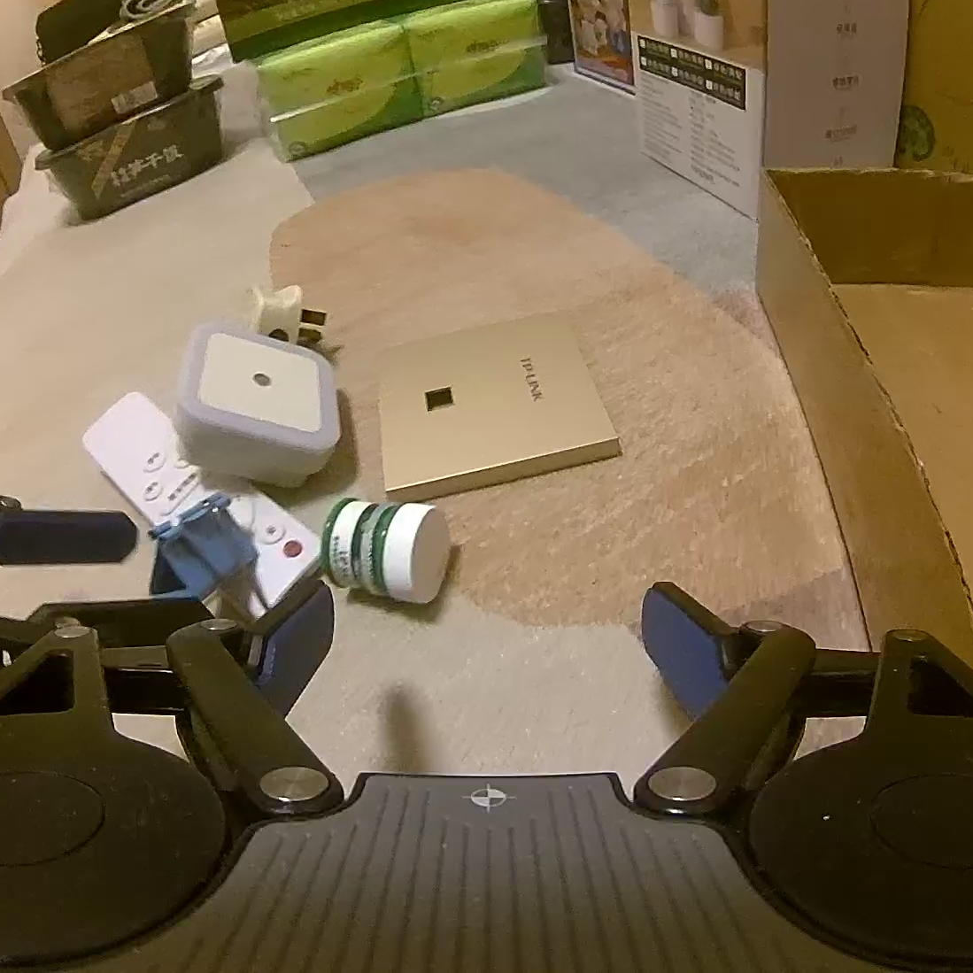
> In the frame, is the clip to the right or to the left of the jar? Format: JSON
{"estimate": "left"}
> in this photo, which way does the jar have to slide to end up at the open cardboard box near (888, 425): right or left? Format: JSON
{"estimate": "right"}
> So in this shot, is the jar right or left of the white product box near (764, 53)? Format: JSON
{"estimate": "left"}
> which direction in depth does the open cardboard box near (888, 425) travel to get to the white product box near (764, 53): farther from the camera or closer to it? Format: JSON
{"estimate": "farther"}
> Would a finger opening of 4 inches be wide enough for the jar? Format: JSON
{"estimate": true}
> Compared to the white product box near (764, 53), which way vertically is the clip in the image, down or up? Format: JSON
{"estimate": "down"}
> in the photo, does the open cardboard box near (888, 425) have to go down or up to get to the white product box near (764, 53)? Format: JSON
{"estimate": "up"}
